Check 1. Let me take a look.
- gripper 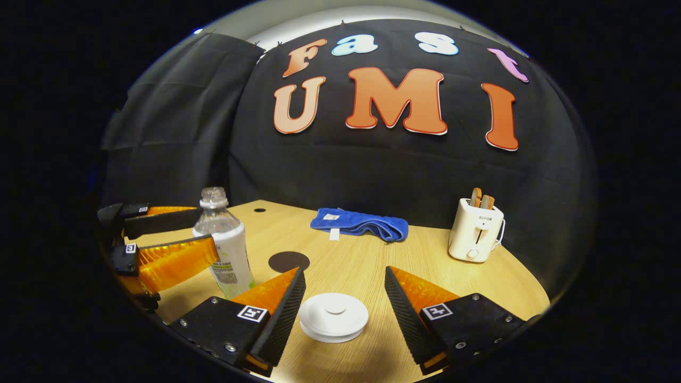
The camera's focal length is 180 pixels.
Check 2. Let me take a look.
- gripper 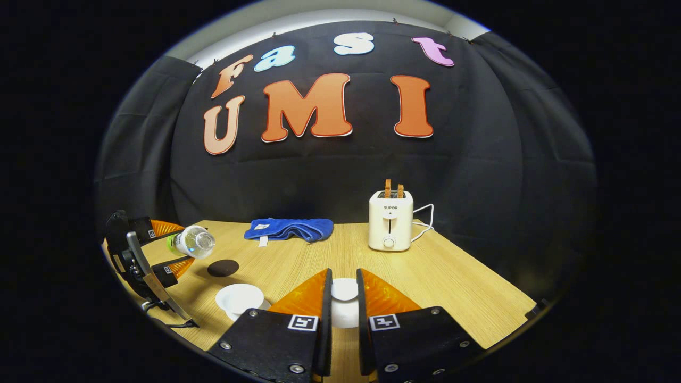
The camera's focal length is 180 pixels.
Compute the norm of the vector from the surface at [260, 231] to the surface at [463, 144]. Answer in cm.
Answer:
86.9
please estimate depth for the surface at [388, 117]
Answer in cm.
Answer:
53.1
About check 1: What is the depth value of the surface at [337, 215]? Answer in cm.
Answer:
69.0
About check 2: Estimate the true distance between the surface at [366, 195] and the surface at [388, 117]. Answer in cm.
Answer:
33.8
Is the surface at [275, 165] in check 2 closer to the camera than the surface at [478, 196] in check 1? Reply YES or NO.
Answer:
NO
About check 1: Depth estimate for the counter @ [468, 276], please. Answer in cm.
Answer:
26.5
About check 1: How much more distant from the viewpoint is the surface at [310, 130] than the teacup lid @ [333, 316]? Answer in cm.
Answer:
53.4
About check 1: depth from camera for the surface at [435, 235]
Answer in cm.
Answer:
52.6
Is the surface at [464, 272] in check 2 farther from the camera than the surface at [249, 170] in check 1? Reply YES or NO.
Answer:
NO
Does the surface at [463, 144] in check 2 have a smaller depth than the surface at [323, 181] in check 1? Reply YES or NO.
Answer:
YES
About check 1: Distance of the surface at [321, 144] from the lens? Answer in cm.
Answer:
67.9
